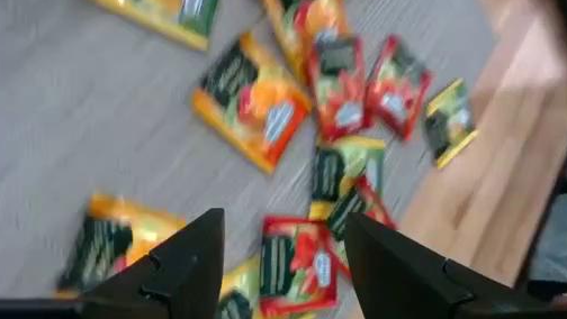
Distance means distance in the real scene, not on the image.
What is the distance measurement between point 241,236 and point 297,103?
4.08 inches

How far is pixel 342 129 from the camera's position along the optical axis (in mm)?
290

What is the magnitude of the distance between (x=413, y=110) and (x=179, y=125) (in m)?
0.22

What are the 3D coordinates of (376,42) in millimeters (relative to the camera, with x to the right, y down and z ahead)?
(79, -101, 321)

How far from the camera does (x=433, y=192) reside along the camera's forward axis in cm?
36.6

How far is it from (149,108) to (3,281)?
11.5cm

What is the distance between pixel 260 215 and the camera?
252 millimetres

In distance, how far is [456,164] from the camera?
0.39 m

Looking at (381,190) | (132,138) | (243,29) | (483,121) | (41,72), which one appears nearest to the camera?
(41,72)

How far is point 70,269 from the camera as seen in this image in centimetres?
18.4

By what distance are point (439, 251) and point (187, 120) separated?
285 millimetres

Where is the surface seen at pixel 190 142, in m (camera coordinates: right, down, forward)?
(-0.058, -0.011, 0.223)

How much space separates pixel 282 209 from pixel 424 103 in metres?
0.19

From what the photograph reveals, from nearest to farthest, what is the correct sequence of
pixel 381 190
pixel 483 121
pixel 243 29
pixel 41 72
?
pixel 41 72 < pixel 243 29 < pixel 381 190 < pixel 483 121

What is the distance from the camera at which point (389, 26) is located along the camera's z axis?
0.33 meters

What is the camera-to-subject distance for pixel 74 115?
18.7 centimetres

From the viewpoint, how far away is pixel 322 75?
27.8 centimetres

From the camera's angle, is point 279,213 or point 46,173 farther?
point 279,213

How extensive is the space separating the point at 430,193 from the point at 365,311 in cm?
29.5

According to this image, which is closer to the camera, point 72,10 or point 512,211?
point 72,10

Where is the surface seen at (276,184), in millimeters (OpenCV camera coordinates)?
(-6, 18, 260)

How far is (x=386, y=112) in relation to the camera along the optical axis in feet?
1.05

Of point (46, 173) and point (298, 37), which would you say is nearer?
point (46, 173)
